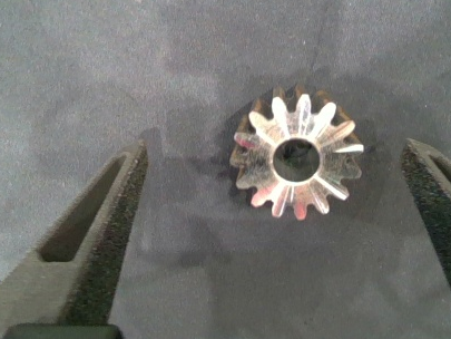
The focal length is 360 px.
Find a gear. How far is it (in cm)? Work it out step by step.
Pixel: (298, 171)
Edges: (272, 206), (328, 93)
Size in the image = √((328 - 272)² + (206 - 93)²) = 126 px
Real size ≈ 4.5 cm
Depth = focal length · real size / size in the image = 360 · 4.5 / 126 = 12.9 cm
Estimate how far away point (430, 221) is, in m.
0.11
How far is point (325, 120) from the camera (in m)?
0.11
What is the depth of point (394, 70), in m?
0.13
